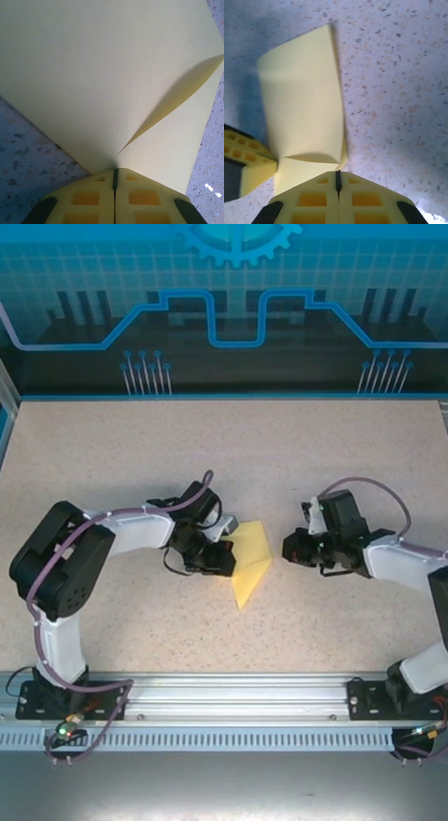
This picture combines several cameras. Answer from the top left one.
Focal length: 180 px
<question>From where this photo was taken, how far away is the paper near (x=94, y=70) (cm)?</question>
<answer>7.0 cm</answer>
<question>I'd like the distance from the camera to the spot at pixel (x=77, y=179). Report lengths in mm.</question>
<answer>81 mm</answer>
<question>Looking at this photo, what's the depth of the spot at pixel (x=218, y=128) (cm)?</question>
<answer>14.4 cm</answer>
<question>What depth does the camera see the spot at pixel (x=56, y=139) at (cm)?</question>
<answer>7.0 cm</answer>
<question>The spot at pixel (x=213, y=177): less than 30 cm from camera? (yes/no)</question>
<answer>yes</answer>
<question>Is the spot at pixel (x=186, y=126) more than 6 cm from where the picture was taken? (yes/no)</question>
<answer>yes</answer>
